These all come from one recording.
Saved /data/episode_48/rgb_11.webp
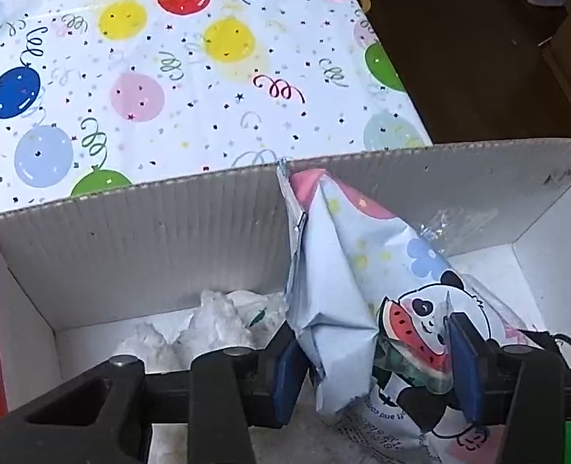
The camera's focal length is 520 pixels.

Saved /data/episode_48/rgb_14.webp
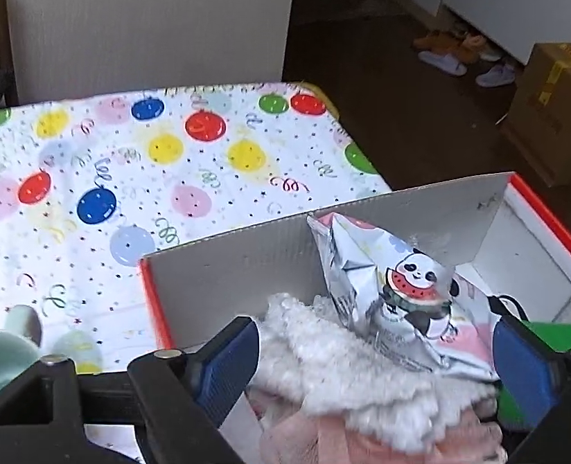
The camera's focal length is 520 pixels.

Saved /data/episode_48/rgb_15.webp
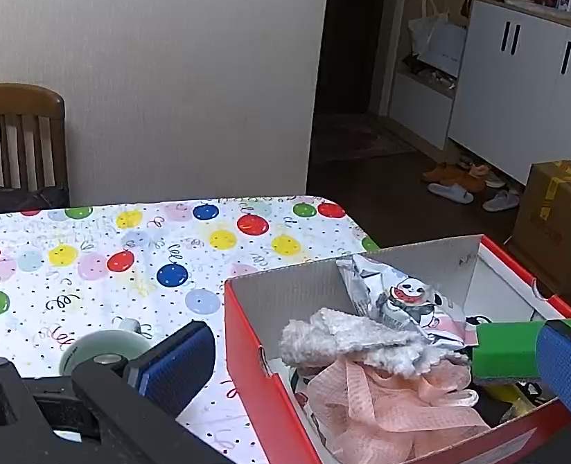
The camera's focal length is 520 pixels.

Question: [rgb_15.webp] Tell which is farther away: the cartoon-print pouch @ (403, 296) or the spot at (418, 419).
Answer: the cartoon-print pouch @ (403, 296)

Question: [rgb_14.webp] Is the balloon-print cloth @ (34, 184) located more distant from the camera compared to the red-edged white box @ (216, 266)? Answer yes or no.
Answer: yes

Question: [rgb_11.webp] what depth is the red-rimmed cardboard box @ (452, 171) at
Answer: ~198 millimeters

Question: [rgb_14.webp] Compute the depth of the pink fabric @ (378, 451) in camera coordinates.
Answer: ~202 millimeters

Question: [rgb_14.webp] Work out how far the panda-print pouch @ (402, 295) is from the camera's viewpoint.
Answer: ~267 millimeters

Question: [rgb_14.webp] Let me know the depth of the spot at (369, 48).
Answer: ~2199 millimeters

